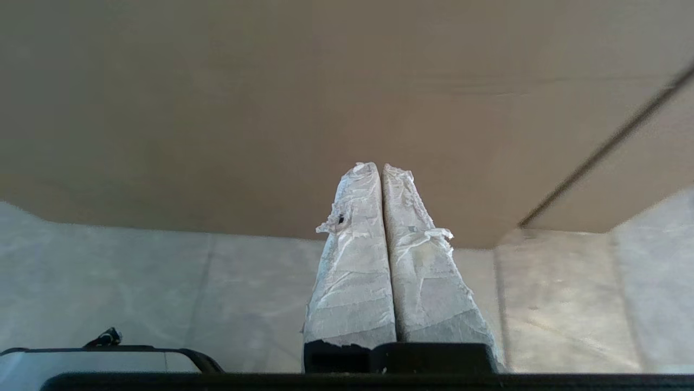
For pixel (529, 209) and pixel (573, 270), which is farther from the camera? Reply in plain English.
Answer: The more distant is pixel (573, 270).
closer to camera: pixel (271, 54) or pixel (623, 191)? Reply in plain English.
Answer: Closer: pixel (271, 54)
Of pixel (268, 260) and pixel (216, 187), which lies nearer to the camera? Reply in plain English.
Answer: That would be pixel (216, 187).
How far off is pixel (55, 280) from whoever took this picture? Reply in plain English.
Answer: It's roughly 73.6 centimeters from the lens.
